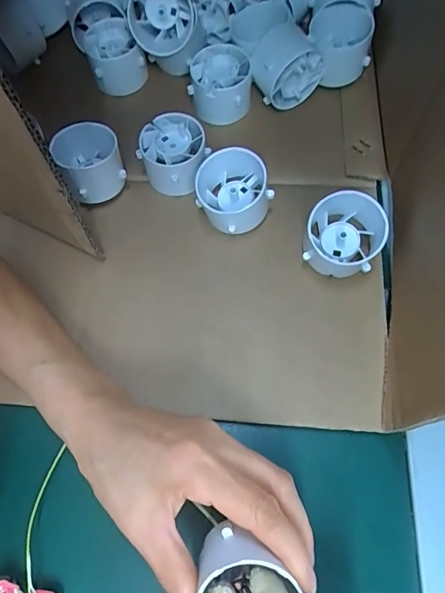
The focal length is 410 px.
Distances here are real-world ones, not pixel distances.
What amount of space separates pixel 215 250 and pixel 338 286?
0.093 metres

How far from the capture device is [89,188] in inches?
12.02

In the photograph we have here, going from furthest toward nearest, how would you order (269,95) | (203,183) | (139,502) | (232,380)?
1. (269,95)
2. (203,183)
3. (232,380)
4. (139,502)

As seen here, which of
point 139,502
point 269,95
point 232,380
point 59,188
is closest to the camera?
point 139,502

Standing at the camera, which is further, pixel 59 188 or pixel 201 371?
pixel 201 371

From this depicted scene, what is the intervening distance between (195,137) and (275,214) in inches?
3.21

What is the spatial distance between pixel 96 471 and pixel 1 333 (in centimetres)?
10.1

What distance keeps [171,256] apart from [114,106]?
164 mm

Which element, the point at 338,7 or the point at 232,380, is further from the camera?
the point at 338,7

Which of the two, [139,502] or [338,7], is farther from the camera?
[338,7]

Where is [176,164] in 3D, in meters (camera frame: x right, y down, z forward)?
(-0.033, -0.094, 0.299)

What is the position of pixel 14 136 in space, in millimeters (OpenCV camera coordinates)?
(-102, -79, 203)

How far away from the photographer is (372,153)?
333 millimetres

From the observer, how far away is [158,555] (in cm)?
18.3

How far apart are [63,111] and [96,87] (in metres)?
0.039

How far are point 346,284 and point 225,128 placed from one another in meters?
0.170

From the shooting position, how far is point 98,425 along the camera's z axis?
0.681ft

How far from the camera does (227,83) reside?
326mm

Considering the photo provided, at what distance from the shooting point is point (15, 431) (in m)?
0.269

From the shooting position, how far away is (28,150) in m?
0.209

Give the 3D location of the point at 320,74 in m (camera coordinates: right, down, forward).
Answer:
(0.078, -0.176, 0.343)

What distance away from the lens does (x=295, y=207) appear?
32.5cm

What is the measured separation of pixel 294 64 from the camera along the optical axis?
1.049ft
